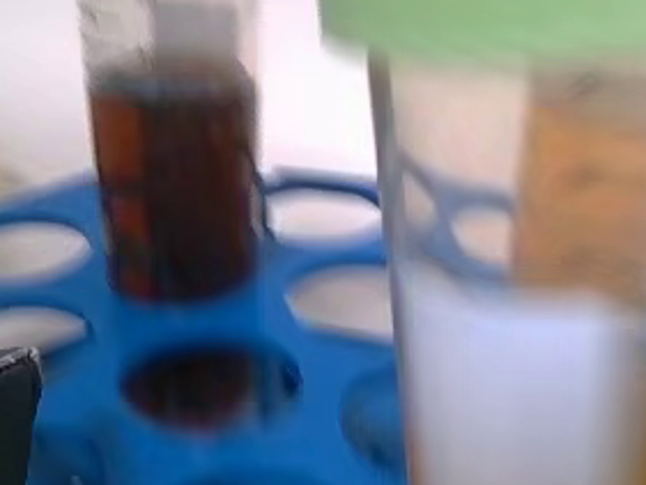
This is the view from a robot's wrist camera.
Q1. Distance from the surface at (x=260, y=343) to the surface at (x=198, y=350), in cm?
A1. 1.1 cm

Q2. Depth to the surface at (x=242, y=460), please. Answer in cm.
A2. 12.9 cm

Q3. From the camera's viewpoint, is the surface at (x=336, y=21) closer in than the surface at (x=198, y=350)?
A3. yes

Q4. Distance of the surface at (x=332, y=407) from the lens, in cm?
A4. 14.1 cm

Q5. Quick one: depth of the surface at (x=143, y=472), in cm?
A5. 12.6 cm

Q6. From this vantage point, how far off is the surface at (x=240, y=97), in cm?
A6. 14.5 cm

